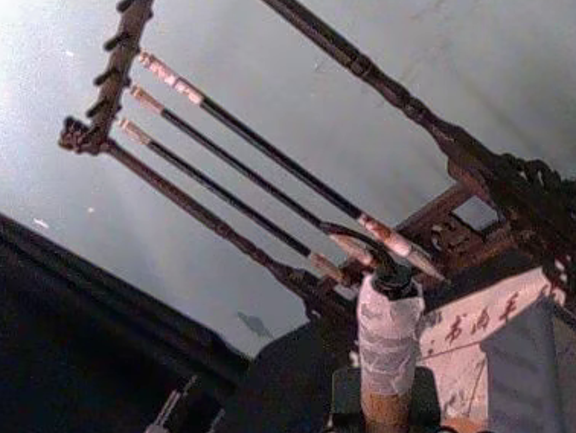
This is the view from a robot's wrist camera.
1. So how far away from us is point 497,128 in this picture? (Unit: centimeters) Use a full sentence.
From the lens, point 497,128 is about 47.3 centimeters away.
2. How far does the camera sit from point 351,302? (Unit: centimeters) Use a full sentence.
Point 351,302 has a depth from the camera of 55.1 centimeters.
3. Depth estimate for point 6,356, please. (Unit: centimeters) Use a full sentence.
Point 6,356 sits 106.8 centimeters from the camera.
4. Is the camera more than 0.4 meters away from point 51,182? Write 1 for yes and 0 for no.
1
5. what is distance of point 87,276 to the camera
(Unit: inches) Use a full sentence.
From where the picture was taken, point 87,276 is about 45.3 inches away.
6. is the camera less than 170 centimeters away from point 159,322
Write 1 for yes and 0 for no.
1
